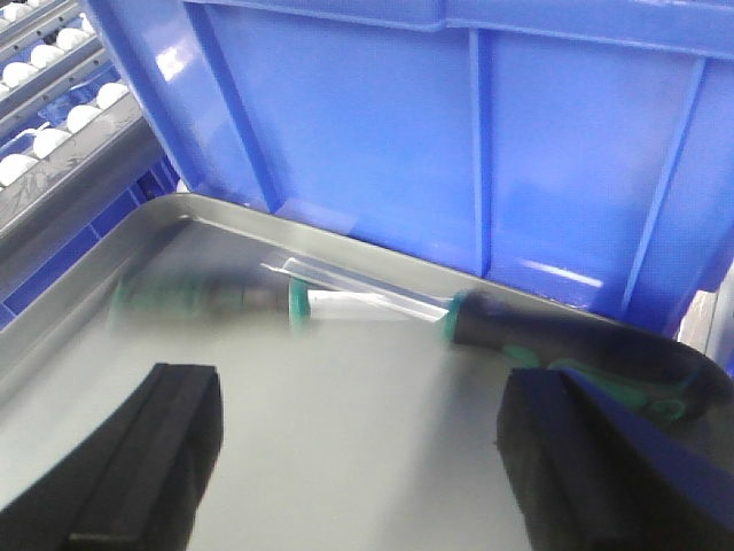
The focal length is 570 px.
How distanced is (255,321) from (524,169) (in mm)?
164

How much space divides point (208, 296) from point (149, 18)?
14.8 centimetres

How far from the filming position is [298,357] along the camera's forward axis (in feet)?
0.950

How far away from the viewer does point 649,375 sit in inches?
9.44

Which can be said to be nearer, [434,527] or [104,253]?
[434,527]

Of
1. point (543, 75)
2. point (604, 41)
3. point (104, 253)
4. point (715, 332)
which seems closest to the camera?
point (604, 41)

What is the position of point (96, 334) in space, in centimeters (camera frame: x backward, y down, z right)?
(-32.4, 4.5, -15.2)

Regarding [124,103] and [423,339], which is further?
[124,103]

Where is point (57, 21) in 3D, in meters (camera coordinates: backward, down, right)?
(-0.696, -0.284, -0.373)

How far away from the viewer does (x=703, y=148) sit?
18.3 centimetres

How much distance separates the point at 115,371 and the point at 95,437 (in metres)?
0.242

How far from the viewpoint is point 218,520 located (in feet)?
0.805

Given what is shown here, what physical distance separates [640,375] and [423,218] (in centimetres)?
11.9

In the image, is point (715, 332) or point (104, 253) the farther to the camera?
point (104, 253)

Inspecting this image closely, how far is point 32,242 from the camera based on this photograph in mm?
396

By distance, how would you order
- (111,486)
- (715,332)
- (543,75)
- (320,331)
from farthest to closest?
(320,331)
(715,332)
(543,75)
(111,486)

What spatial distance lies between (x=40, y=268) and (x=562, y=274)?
0.356m

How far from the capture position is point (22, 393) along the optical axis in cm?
30.7

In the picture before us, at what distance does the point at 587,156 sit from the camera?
0.209 meters

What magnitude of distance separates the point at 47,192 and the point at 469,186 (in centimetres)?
31.8

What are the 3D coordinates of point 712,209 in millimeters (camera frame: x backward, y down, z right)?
(-199, -16, 120)

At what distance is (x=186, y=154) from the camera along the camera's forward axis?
357 mm

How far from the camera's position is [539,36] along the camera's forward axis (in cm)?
18.2
